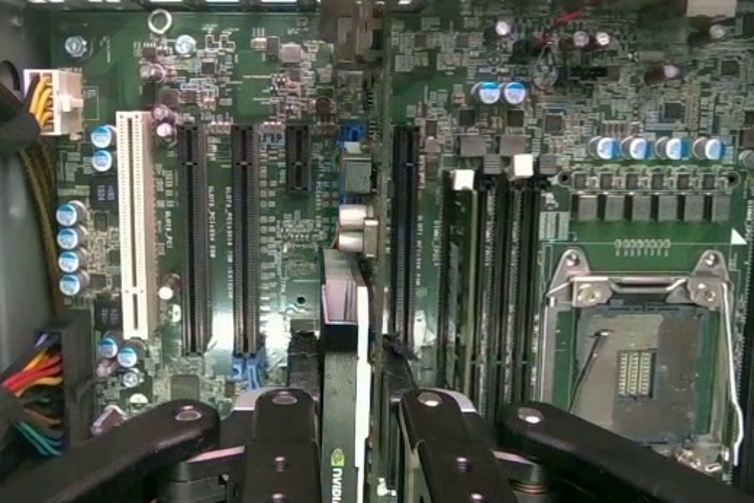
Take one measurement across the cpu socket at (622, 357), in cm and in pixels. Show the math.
Real span ≈ 7.8 cm
Endpoints: (538, 356), (734, 360)
Apparent span = √((734 − 538)² + (360 − 356)²) = 196 px
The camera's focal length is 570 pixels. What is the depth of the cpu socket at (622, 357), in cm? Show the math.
Depth = focal length × real span ÷ apparent span = 570 × 7.8 ÷ 196 = 22.7 cm
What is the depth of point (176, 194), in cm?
22.3
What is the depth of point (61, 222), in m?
0.22
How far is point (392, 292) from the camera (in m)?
0.22
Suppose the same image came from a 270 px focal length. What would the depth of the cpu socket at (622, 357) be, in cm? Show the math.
Depth = focal length × real span ÷ apparent span = 270 × 7.8 ÷ 196 = 10.7 cm
